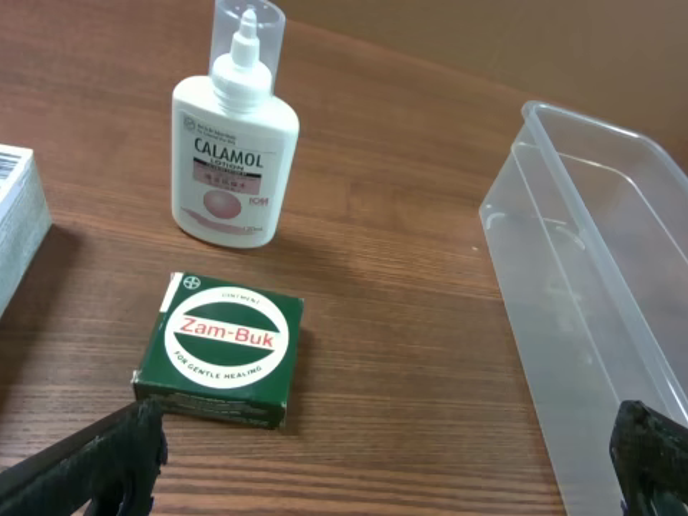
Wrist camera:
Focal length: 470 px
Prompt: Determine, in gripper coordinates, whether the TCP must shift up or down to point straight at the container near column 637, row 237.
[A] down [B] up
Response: A

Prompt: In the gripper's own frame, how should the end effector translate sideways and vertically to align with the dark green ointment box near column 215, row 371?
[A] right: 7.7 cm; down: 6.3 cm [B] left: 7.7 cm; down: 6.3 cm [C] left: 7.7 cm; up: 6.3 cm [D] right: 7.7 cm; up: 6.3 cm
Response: B

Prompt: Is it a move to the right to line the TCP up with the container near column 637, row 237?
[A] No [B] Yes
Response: B

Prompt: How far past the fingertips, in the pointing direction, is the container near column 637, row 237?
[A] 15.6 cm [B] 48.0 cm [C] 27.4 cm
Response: C

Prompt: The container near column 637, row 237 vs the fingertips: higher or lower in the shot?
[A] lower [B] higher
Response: B

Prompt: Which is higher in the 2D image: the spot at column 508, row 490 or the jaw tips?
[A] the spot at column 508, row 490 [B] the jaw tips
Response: B

